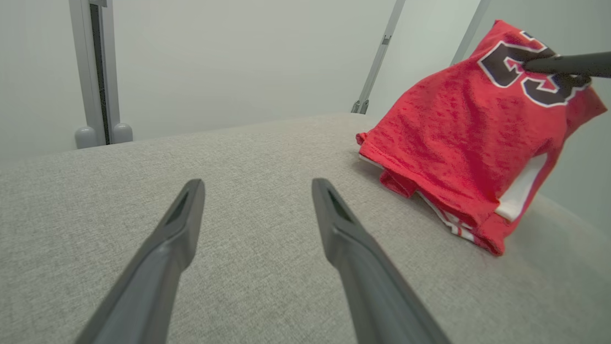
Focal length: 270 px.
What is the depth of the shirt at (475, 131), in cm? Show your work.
Real size ≈ 18.9 cm
Endpoints: (426, 200), (540, 42)
Apparent size = sqrt((540 - 426)^2 + (200 - 42)^2) = 195 px
Depth = focal length * real size / apparent size = 270 * 18.9 / 195 = 26.2 cm
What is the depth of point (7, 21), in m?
0.413
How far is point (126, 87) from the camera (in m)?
0.581
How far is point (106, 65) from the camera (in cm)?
53.7
